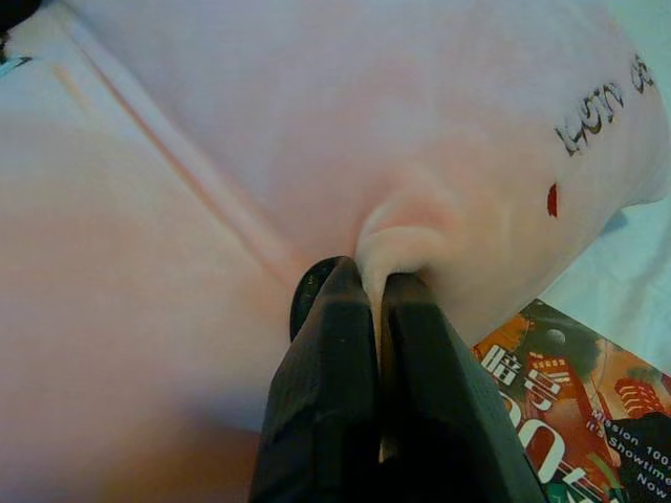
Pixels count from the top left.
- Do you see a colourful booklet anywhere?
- Yes
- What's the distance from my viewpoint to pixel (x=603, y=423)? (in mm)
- 167 millimetres
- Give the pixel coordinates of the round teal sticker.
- I don't see a round teal sticker.
